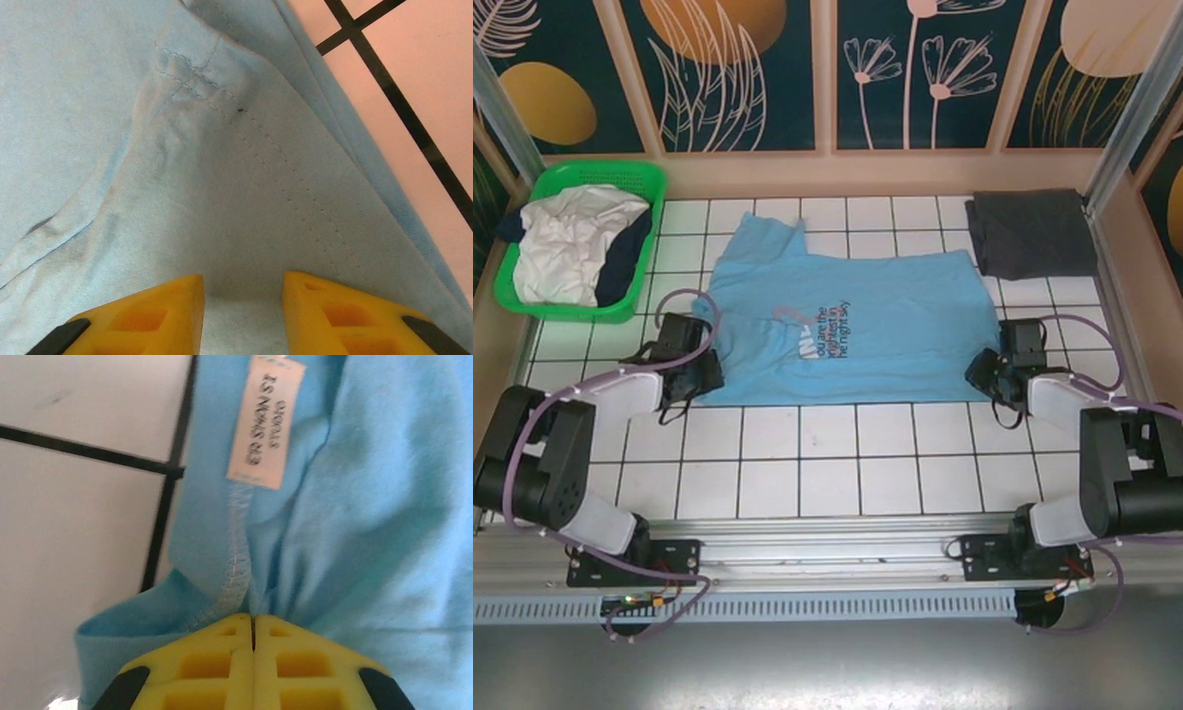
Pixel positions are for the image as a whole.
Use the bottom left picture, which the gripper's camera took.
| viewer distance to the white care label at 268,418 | 10.3 cm |
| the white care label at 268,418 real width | 1.6 cm |
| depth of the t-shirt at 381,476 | 10.9 cm |
